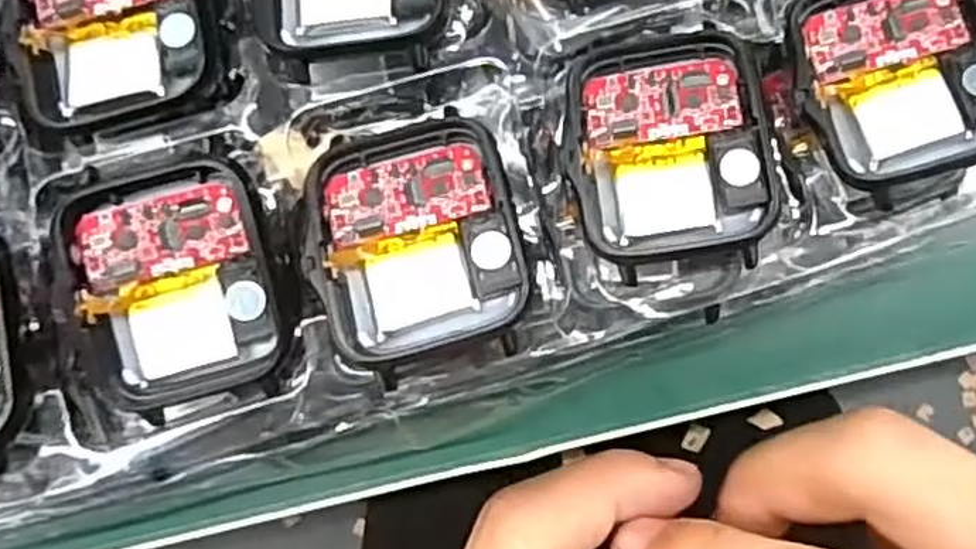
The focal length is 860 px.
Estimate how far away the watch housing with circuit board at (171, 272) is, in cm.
16.3
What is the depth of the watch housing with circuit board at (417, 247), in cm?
16.3
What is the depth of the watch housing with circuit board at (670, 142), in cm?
16.6
